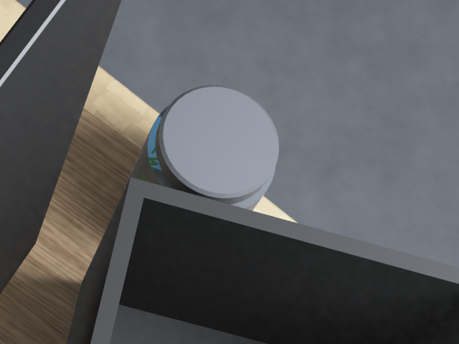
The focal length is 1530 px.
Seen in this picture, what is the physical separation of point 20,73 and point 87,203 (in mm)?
495

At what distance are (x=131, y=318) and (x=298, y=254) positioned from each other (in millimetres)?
161

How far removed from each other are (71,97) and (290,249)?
0.768ft

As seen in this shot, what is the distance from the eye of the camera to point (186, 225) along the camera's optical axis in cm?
80.2

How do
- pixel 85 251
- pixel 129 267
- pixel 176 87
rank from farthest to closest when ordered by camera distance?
1. pixel 176 87
2. pixel 85 251
3. pixel 129 267

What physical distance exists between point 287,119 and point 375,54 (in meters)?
0.15

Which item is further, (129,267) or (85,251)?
(85,251)

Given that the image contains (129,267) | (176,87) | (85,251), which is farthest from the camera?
(176,87)

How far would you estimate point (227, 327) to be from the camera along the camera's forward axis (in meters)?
0.93

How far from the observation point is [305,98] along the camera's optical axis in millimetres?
1864

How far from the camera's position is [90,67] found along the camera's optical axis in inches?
23.69

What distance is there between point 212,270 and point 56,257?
0.13 metres

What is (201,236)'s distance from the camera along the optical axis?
81.2 centimetres

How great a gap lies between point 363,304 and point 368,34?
1098 mm

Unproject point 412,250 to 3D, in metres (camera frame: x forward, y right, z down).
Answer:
(1.819, 0.218, 0.094)

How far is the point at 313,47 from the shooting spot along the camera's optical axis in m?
1.90

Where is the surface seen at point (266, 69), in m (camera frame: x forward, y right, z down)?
(1.867, 0.045, -0.126)

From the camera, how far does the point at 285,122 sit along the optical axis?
72.63 inches

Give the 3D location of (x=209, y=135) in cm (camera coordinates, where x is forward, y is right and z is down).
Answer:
(86.9, -1.1, -2.1)

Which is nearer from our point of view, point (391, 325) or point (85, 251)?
point (391, 325)

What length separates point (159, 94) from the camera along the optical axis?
1.82 metres

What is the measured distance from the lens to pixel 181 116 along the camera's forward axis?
0.87 m
